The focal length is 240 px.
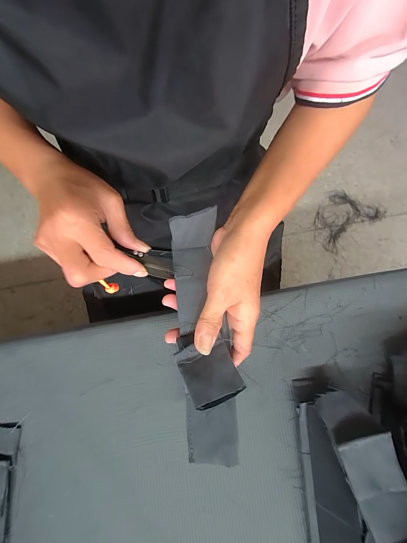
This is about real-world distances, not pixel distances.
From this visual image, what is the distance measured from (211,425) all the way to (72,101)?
26.0 cm

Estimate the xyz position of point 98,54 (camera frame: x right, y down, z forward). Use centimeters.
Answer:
(-5.5, -11.4, 12.8)

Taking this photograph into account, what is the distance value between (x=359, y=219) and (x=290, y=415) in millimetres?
1275

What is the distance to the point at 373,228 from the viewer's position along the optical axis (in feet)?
4.081

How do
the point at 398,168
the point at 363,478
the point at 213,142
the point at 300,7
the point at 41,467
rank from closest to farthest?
1. the point at 300,7
2. the point at 213,142
3. the point at 363,478
4. the point at 41,467
5. the point at 398,168

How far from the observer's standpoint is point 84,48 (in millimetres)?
125

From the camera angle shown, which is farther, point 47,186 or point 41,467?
point 41,467

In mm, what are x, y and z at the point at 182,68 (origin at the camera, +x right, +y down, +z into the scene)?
(-13, -126, 150)

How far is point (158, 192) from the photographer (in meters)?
0.277

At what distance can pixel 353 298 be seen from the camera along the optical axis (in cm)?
30.0

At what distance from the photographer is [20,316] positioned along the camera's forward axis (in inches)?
44.05

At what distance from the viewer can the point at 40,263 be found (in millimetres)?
1205

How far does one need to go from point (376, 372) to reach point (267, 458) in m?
0.157

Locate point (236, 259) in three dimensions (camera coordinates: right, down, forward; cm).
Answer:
(2.6, -1.0, 19.0)

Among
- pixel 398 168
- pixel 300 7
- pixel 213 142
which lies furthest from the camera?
pixel 398 168

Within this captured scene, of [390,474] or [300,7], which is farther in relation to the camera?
[390,474]

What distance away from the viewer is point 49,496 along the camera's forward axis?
26.7cm

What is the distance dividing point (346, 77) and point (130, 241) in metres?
0.227

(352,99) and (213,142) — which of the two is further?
(352,99)

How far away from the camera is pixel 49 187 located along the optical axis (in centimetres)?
19.9

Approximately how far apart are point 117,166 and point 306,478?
14.42 inches

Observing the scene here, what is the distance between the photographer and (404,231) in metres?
1.243
